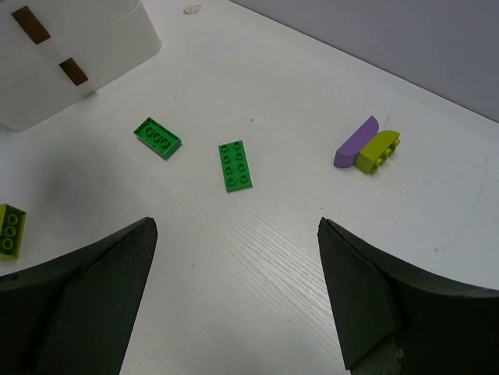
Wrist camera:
Is the gripper located left or right of the purple lego located at (347,154) in the camera view?
left
Is the end effector's horizontal position to the left of the yellow-green curved lego located at (382,146)? Return a boolean.
true
If the camera-carrying gripper advances 10 centimetres, do the fingertips stop short of the point even with the purple lego located at (347,154)? Return a boolean.
true
